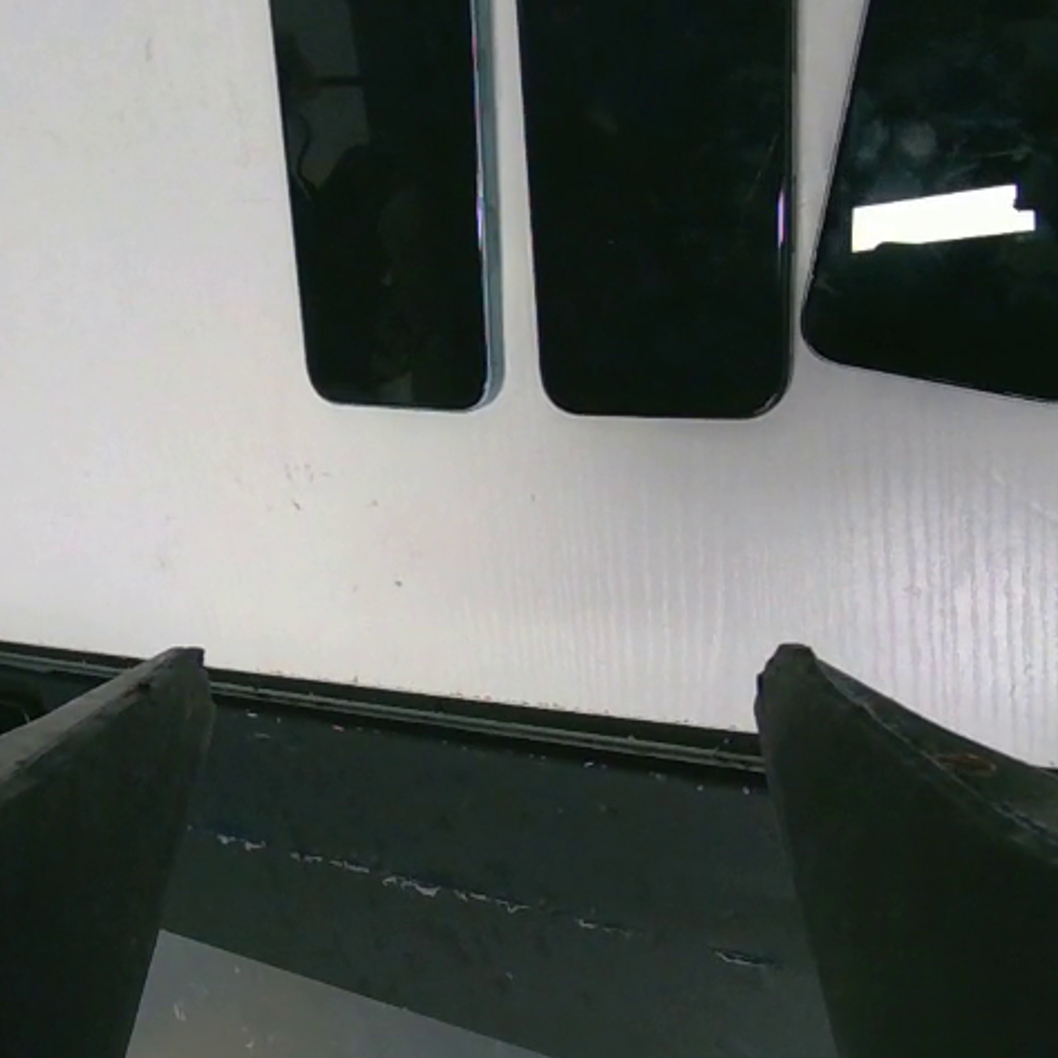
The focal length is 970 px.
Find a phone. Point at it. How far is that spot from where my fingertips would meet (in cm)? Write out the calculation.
Where the fingertips would meet: at (487, 661), depth ~ 14.9 cm
Phone: at (656, 77), depth ~ 24.4 cm
Ahead = object depth - fingertip depth = 24.4 - 14.9 = 9.5 cm
Right of the fingertips ~ 4.2 cm
Down from the fingertips ~ -13.7 cm
Distance = sqrt(ahead**2 + right**2 + down**2) = sqrt(9.5**2 + 4.2**2 + (-13.7)**2) = 17.2 cm
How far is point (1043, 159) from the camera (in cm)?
21.0
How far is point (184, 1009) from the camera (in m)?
0.488
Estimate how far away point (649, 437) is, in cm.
27.9
